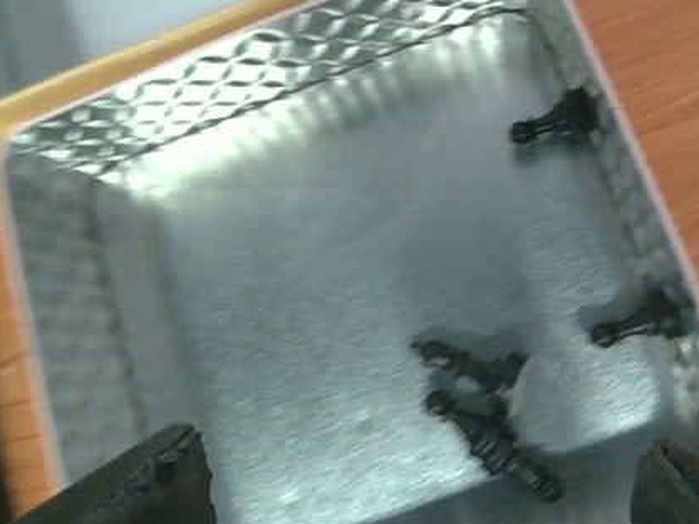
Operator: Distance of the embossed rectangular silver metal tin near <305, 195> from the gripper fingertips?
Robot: 5.6 inches
